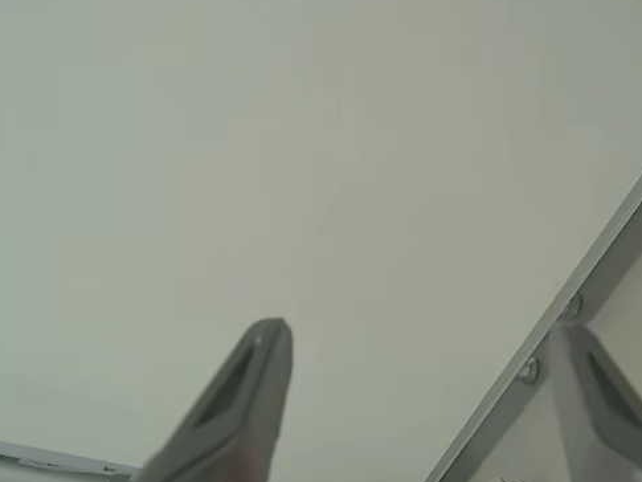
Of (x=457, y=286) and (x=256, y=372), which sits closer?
(x=256, y=372)

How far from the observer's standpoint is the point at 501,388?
80.1 centimetres

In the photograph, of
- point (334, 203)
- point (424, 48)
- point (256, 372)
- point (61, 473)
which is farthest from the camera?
point (61, 473)

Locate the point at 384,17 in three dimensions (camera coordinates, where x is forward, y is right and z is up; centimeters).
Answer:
(57.3, 5.6, 19.3)

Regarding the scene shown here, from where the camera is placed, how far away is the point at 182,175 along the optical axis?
2.111 feet

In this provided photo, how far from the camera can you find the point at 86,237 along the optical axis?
673 millimetres

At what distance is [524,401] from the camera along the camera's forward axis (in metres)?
0.853

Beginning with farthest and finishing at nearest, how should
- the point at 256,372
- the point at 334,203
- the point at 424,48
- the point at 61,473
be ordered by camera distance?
the point at 61,473 → the point at 334,203 → the point at 424,48 → the point at 256,372

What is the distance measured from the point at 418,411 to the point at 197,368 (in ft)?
0.926

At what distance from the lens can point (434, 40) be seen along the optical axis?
58.2 centimetres

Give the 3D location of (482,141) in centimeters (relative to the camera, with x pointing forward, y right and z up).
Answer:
(63.1, 15.9, 9.8)

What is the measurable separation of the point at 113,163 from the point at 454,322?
40.2 cm

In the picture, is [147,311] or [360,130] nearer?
[360,130]

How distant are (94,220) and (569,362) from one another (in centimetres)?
62.5

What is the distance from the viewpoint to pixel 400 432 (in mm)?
836

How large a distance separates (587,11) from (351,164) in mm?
255

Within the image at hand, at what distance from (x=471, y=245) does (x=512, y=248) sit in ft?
0.153

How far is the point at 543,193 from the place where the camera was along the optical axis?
0.660 m

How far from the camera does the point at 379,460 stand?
0.862 meters

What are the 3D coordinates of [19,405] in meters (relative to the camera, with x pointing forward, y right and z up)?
(0.784, -0.350, -0.194)

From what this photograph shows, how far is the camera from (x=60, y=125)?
2.009ft

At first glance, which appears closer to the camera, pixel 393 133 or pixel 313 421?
pixel 393 133
